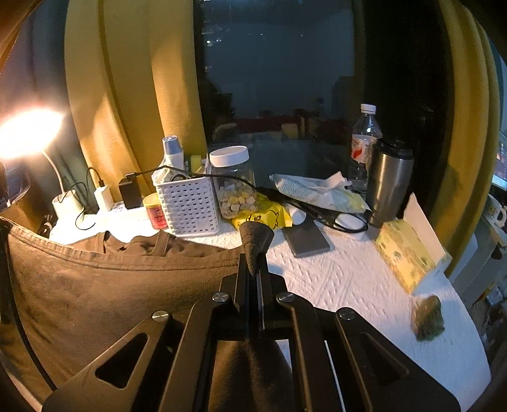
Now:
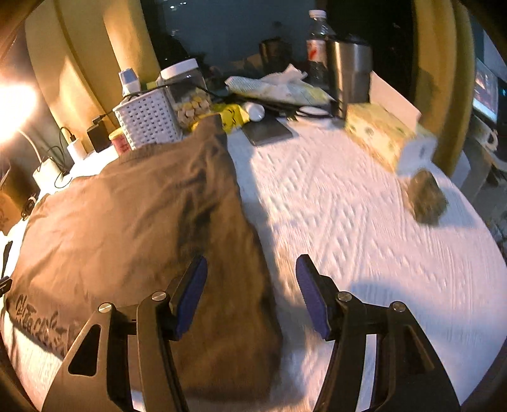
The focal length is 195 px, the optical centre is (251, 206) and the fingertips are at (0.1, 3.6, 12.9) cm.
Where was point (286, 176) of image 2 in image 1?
[323, 299]
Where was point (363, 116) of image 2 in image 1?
[395, 239]
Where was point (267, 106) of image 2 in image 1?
[307, 207]
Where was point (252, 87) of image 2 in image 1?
[300, 194]
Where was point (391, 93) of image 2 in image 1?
[422, 219]
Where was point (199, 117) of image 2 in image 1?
[243, 212]
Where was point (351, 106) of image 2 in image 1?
[386, 224]
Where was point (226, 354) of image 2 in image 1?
out of view
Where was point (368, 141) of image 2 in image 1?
[394, 262]
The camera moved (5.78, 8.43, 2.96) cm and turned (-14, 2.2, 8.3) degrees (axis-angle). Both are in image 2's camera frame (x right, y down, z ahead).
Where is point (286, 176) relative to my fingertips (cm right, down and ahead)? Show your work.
Same point in image 1: (323, 299)
Lens distortion: too large to triangulate
Depth by eye ≈ 21.7 cm
Right of the camera = (x - centre x) × depth / focal length = (286 - 251) × 21.7 / 195 = 3.9 cm
Down from the camera = (y - centre y) × depth / focal length = (176 - 206) × 21.7 / 195 = -3.3 cm
Offset = (right, down, depth) - fingertips = (3.9, -3.3, 21.7) - (0.1, 3.6, 12.9) = (3.8, -6.9, 8.8) cm
Between the fingers? no
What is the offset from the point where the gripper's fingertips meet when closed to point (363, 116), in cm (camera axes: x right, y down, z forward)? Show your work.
Same point in image 1: (395, 239)
Lens distortion: too large to triangulate
Depth by eye ≈ 21.6 cm
Right of the camera ≈ 15.5 cm
Down from the camera ≈ -12.5 cm
Offset = (right, down, depth) - fingertips = (15.5, -12.5, 21.6) - (0.1, 3.6, 12.9) = (15.4, -16.1, 8.7) cm
Between the fingers? no
